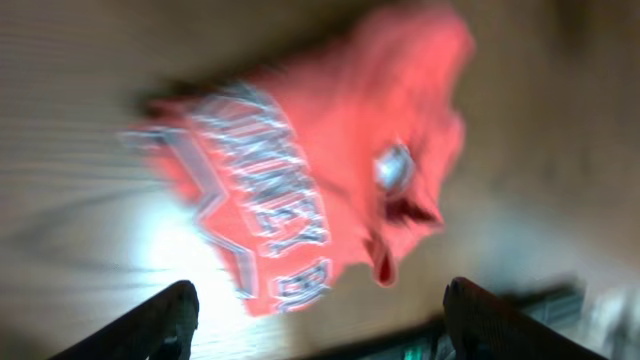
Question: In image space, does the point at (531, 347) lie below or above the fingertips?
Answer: Below.

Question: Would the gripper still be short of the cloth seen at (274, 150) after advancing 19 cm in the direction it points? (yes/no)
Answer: no

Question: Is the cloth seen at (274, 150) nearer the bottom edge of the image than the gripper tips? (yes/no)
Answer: No.

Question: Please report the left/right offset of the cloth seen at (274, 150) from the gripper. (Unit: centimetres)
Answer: 3.1 cm to the left.

